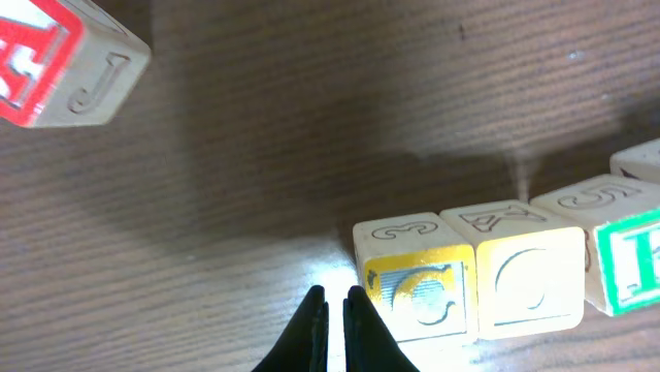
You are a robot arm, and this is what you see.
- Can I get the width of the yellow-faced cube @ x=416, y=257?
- about 2.9 centimeters
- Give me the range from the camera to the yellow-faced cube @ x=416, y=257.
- about 8.7 centimeters
